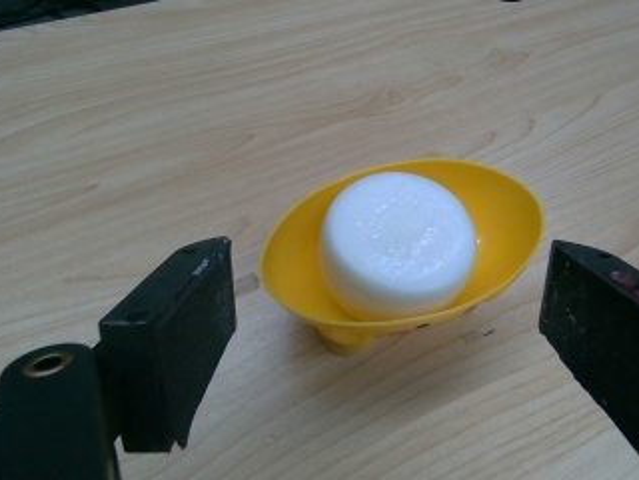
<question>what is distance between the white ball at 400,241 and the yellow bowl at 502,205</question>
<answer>6.5cm</answer>
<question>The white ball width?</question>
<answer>6.2cm</answer>
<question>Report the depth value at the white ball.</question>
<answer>17.3cm</answer>
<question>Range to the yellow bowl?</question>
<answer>20.6cm</answer>
